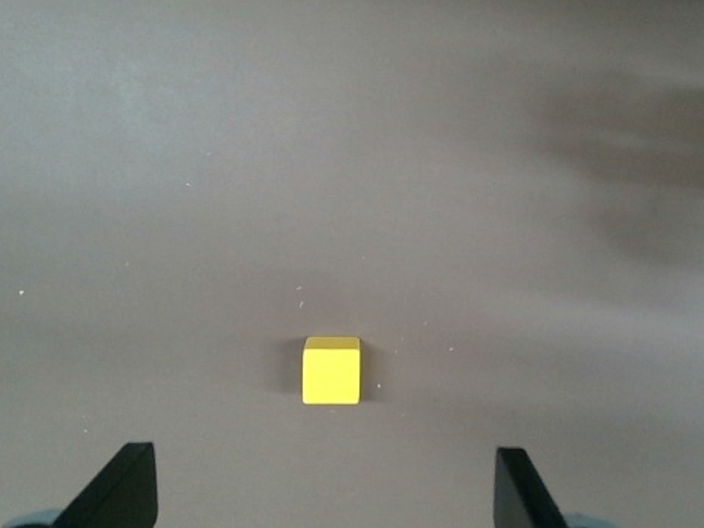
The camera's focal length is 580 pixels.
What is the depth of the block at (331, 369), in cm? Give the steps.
Physical size: about 6.2 cm
Edges: (331, 336), (331, 404)
Size in the image = 404 - 336 = 68 px
Depth = focal length * physical size / size in the image = 580 * 6.2 / 68 = 52.9 cm
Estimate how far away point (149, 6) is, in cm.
52.4
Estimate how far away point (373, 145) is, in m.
0.535
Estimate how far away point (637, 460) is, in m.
0.563
